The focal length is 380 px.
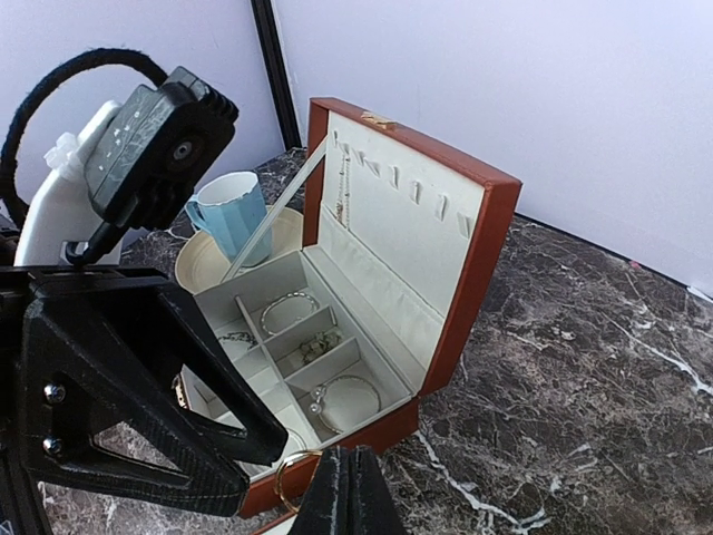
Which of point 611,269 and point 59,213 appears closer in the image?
point 59,213

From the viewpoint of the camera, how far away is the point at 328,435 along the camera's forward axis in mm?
315

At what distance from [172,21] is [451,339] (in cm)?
69.7

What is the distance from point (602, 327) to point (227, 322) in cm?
42.7

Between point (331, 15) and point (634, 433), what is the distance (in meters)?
0.732

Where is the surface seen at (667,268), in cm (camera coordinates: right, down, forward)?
(44.6, 0.0, 39.9)

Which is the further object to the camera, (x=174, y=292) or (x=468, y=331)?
(x=468, y=331)

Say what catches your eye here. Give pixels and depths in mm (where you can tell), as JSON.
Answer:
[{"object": "open jewelry box", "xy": [467, 256], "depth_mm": 208}, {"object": "thin gold hoop", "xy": [277, 480]}, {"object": "blue mug", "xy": [231, 212], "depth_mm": 436}]

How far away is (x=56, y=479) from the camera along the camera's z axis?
8.4cm

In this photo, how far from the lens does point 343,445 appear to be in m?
0.261

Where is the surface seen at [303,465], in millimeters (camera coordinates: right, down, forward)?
(-30, 142, 249)

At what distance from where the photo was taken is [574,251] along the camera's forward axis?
0.447m

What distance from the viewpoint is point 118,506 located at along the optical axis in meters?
0.273

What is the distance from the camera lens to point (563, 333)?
14.15 inches

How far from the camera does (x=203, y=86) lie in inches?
3.95

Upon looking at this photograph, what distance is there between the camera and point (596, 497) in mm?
229

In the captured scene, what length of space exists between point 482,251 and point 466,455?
18.7cm

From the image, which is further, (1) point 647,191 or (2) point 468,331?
(1) point 647,191
